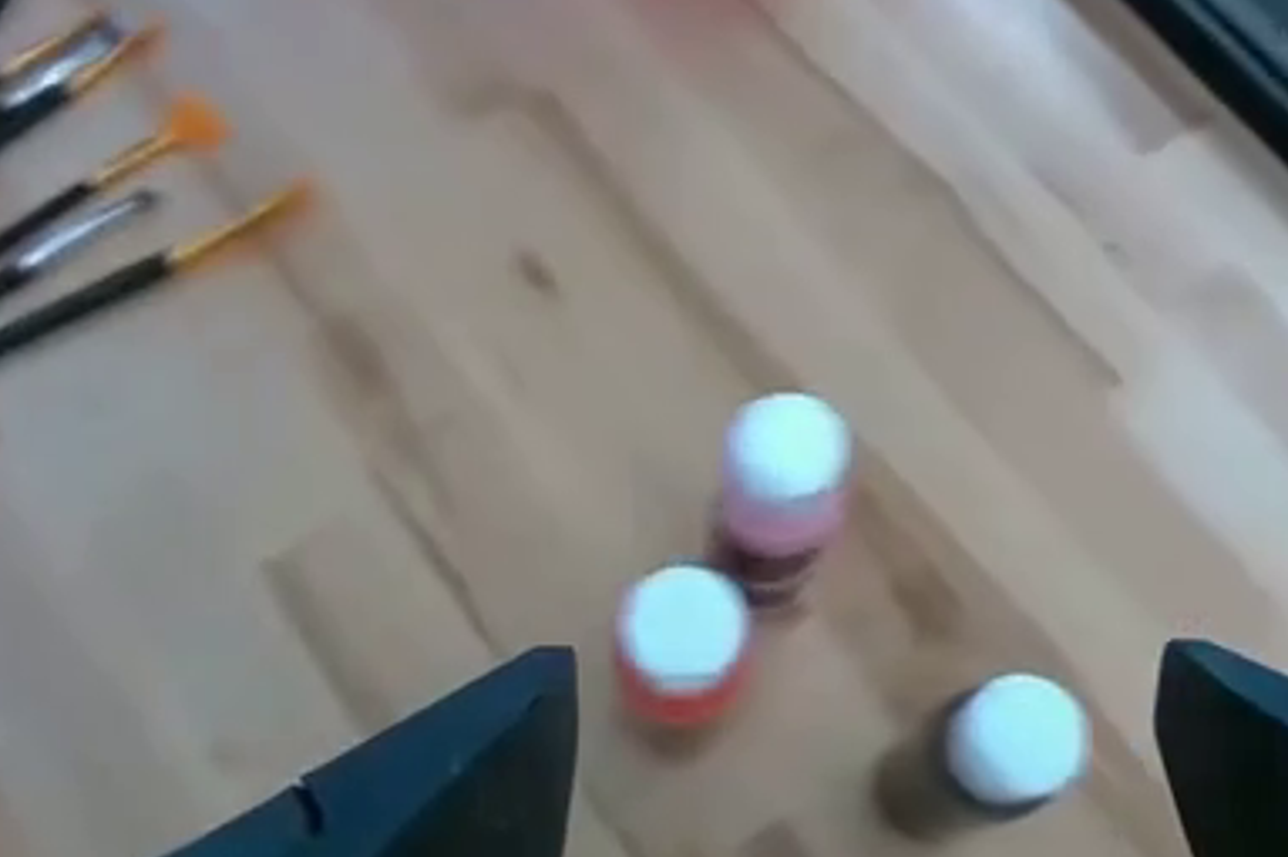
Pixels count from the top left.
Query: Counting items across the picture from one side, which side, right or left, should you count from for the small pink-banded bottle seen at (x=785, y=441) to be counted after the white cap seen at (x=1017, y=734)?
Result: right
Query: To keep the white cap seen at (x=1017, y=734) in the shot while discarding one half, right or left, which half goes?
Result: left
